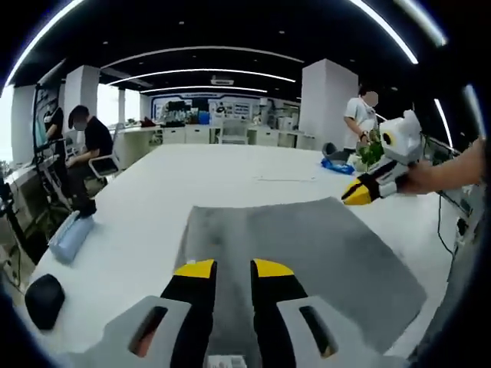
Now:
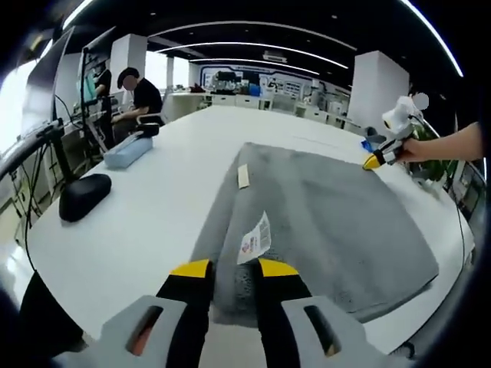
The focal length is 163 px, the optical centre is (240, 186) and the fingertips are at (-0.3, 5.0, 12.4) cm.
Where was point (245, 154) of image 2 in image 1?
[194, 230]
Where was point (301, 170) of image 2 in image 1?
[260, 234]
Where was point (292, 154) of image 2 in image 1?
[249, 215]
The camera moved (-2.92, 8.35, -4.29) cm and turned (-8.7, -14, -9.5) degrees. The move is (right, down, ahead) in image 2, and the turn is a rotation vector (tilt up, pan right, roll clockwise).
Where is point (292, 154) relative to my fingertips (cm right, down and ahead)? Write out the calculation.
Match in image 1: (249, 215)
Lens distortion: small
Corrected for the turn = (249, 215) rotated by (8.7, 14, 9.5) degrees = (287, 195)
Parallax in y = 195 - 154 = 41 px
Pixels from centre = 195 - 186 = 9 px
Depth = (focal length × move down - pixels from centre × move ahead) / parallax = (163 × 8.35 - 9 × (-4.29)) / 41 = (1361.05 - (-38.61)) / 41 = 1399.66 / 41 = 34.1 cm
Right of the camera ≈ 11.5 cm
Down from the camera ≈ -7.1 cm
From the fingertips = (right, down, depth) - fingertips = (11.5, -7.1, 34.1) - (-0.3, 5.0, 12.4) = (11.8, -12.1, 21.7) cm
Between the fingers? no
